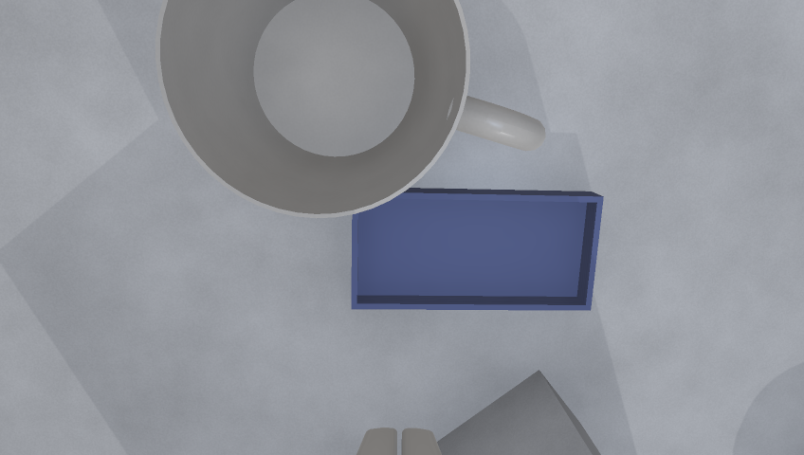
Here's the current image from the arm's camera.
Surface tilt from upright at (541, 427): 0 degrees
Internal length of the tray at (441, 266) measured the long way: 9.5 cm
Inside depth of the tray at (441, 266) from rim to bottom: 1.0 cm
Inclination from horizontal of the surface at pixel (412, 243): 0 degrees
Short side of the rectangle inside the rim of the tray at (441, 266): 4.3 cm
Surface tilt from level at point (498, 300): 87 degrees
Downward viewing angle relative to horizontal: 76 degrees
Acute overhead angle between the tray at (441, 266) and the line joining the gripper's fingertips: 1 degree
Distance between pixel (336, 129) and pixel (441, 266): 7.1 cm
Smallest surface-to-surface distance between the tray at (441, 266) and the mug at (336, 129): 1.0 cm
